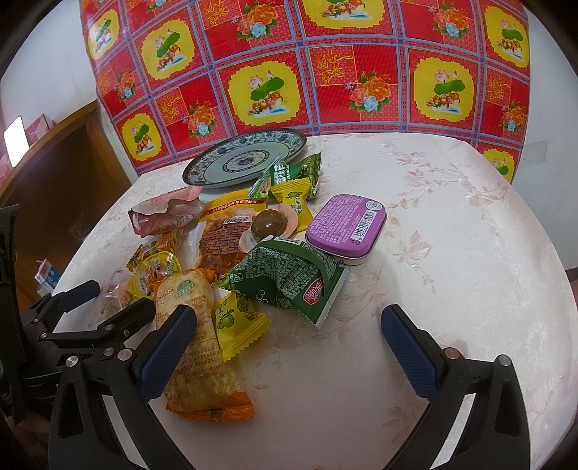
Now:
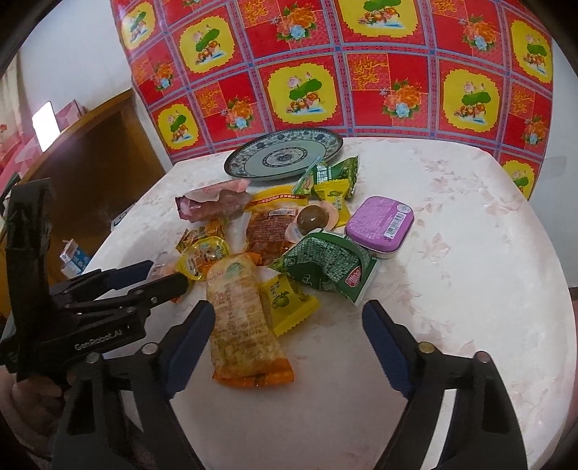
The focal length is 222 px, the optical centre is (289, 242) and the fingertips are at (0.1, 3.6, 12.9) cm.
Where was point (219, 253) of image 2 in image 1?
[169, 270]
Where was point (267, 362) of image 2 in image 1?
[223, 396]
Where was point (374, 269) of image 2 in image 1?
[342, 279]
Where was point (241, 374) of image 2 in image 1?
[196, 407]
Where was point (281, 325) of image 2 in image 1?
[228, 349]
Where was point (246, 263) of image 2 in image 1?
[198, 281]
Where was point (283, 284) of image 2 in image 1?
[231, 301]
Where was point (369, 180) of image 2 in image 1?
[334, 179]
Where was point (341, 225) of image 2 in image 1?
[302, 229]
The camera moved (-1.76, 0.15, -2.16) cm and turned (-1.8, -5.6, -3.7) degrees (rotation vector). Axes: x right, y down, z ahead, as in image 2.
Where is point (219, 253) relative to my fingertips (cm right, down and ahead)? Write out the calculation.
Same point in image 1: (169, 270)
Lens distortion: too large to triangulate
Estimated depth ≈ 18.0 cm
Right of the camera ≈ -6.0 cm
Down from the camera ≈ 1.0 cm
Offset = (right, down, depth) - fingertips = (-6.0, 1.0, 18.0) - (0.1, 3.6, 12.9) = (-6.1, -2.6, 5.1) cm
If I closed now, would that point be between the fingertips? no
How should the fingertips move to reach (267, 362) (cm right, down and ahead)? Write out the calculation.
Same point in image 1: (223, 396)
Lens distortion: too large to triangulate
Estimated depth ≈ 11.0 cm
Right of the camera ≈ -1.2 cm
Down from the camera ≈ 6.7 cm
Offset = (right, down, depth) - fingertips = (-1.2, 6.7, 11.0) - (0.1, 3.6, 12.9) = (-1.3, 3.1, -1.9) cm
If I closed now, would that point be between the fingertips? no
